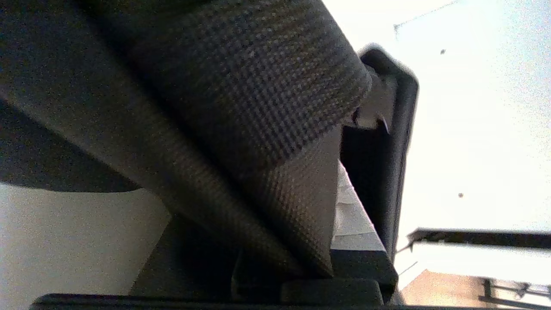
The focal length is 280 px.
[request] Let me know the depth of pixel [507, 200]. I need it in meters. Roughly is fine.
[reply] ~0.52 m
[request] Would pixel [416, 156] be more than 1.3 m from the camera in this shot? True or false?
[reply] False
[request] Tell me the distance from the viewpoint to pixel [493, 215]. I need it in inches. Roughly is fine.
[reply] ~21 in
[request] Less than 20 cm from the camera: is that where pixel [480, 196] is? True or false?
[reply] False
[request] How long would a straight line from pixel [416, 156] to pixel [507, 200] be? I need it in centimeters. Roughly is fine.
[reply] ~18 cm
